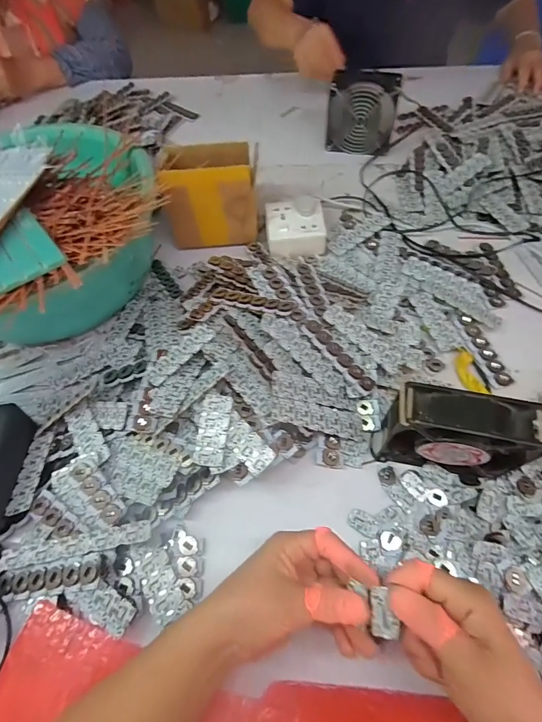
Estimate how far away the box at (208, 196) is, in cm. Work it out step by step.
Opposite edges: (208, 143), (208, 248)
True span ≈ 15.9 cm
Apparent span = 248 - 143 = 105 px
Focal length ≈ 370 px
Distance from the camera = focal length * true span / apparent span = 370 * 15.9 / 105 = 56.0 cm
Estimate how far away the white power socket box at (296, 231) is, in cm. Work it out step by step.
Opposite edges: (265, 227), (326, 227)
True span ≈ 9.6 cm
Apparent span = 326 - 265 = 61 px
Distance from the camera = focal length * true span / apparent span = 370 * 9.6 / 61 = 58.2 cm
